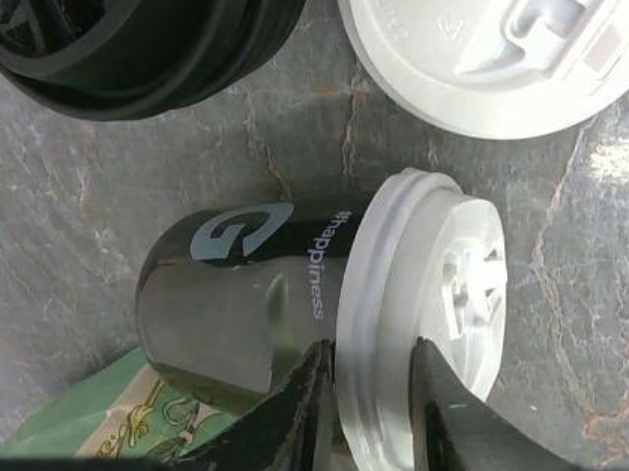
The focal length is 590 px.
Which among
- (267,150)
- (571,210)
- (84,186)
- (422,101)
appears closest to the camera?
(422,101)

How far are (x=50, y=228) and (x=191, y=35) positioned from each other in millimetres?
152

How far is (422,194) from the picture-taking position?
14.8 cm

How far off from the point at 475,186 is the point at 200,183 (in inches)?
4.02

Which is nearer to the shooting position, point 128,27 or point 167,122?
point 128,27

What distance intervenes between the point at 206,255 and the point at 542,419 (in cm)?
15.4

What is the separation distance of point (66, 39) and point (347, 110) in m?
0.083

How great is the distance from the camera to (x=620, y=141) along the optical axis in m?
0.171

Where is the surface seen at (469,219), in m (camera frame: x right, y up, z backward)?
(0.042, 0.004, -0.156)

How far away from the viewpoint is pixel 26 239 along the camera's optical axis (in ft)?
0.897

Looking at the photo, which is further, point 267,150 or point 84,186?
point 84,186

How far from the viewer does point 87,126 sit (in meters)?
0.233

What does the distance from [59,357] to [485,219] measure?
23.8 cm

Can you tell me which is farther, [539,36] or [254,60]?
[254,60]

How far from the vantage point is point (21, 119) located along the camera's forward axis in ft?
0.792

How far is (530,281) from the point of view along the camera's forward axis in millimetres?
202

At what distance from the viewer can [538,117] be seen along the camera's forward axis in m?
0.155

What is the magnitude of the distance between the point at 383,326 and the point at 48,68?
9.6 cm

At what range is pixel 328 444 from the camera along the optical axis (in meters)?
0.126

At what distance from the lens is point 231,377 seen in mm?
166

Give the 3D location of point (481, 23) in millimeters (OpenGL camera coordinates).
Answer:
(43, 54, -150)

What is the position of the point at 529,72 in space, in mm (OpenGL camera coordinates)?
(56, 42, -151)

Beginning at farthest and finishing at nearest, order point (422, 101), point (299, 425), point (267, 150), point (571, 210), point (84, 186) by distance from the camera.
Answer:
point (84, 186) → point (267, 150) → point (571, 210) → point (422, 101) → point (299, 425)
